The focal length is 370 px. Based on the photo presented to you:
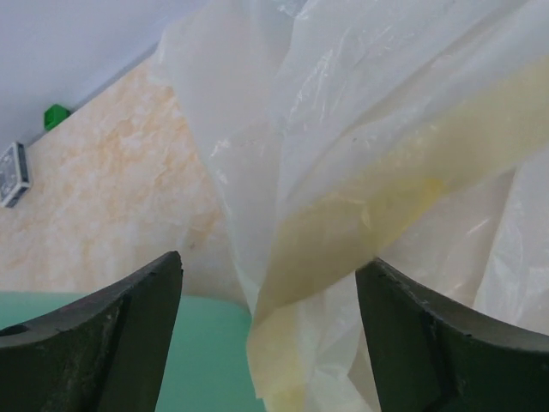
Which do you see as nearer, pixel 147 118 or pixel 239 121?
pixel 239 121

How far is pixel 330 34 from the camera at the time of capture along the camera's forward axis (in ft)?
1.07

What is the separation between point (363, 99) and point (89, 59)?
1.335ft

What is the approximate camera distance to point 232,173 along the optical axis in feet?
1.19

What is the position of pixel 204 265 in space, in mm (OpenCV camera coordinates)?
(-69, 59, 370)

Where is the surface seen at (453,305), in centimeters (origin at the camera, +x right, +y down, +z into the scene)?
(4.5, 2.5, 9.3)

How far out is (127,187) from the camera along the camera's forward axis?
1.498 feet

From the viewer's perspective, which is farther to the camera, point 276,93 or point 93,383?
point 276,93

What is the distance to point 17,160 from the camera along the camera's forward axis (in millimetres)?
590

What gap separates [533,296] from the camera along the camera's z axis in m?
0.22

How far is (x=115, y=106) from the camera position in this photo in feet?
1.64

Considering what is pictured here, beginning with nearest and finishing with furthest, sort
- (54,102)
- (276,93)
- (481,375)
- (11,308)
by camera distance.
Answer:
(481,375) < (11,308) < (276,93) < (54,102)

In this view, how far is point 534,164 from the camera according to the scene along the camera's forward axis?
0.695 ft

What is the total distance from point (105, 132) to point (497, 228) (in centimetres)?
47.3

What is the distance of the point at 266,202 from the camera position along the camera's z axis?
1.116ft

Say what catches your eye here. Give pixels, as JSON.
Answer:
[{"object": "cream-yellow bag", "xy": [343, 222]}, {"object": "bin", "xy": [205, 352]}]

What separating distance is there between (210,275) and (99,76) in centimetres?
36.8

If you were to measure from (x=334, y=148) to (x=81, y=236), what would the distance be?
1.198 ft
